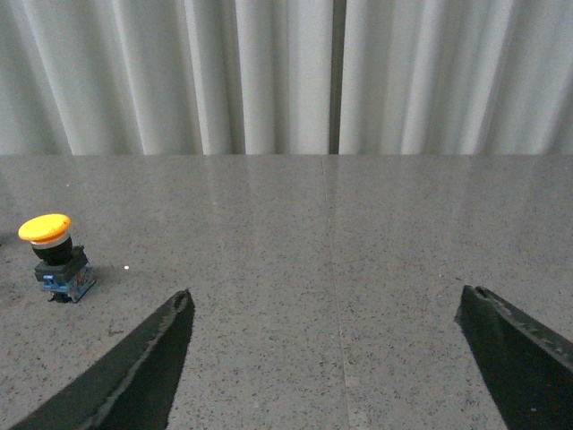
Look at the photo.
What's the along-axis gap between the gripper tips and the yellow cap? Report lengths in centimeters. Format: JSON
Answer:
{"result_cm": 17.8}
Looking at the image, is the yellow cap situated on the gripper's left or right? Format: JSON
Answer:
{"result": "left"}
